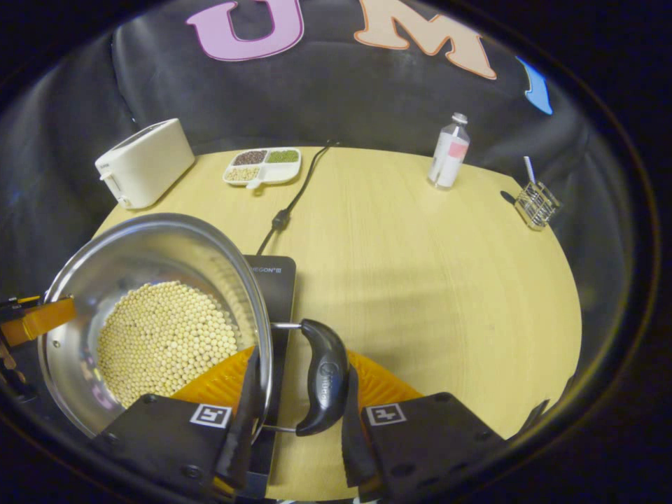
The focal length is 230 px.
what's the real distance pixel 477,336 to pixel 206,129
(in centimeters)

76.2 centimeters.

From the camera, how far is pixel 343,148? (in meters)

0.526 meters.

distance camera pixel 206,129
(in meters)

0.451 meters.

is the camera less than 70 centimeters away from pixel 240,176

Yep.

